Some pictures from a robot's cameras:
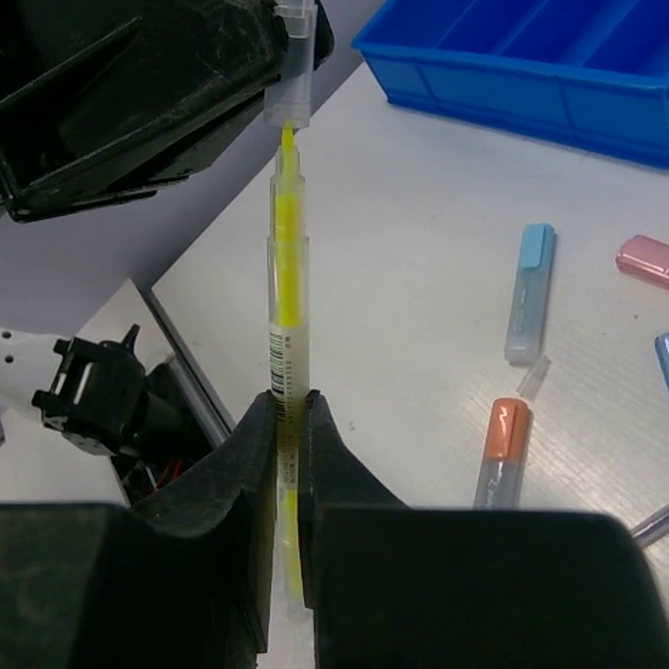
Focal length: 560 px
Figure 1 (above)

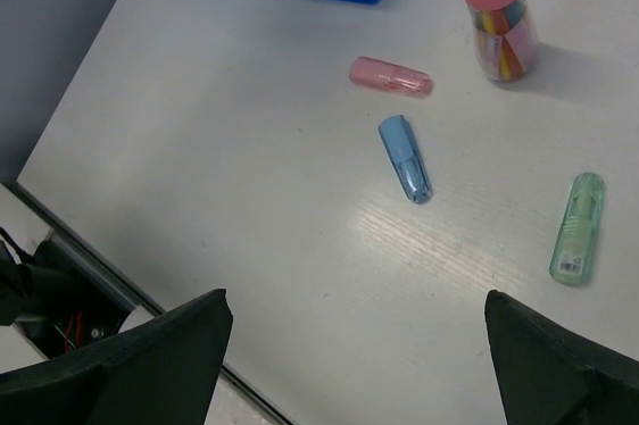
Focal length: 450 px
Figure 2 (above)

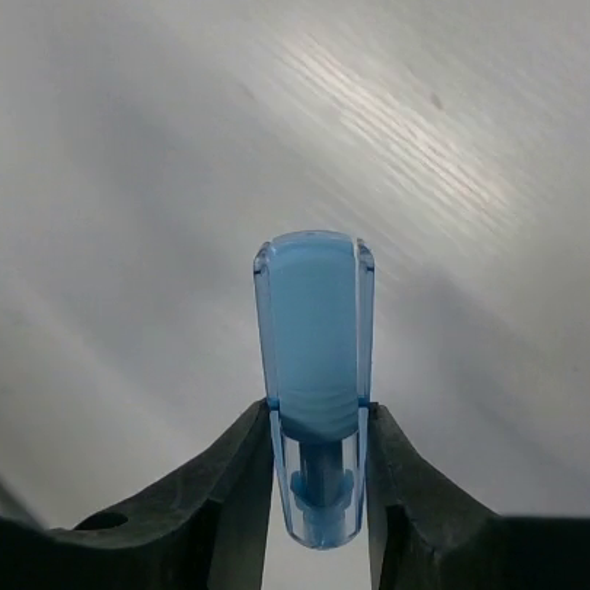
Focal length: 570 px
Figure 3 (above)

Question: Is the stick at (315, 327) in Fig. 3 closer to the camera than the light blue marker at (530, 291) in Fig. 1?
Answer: Yes.

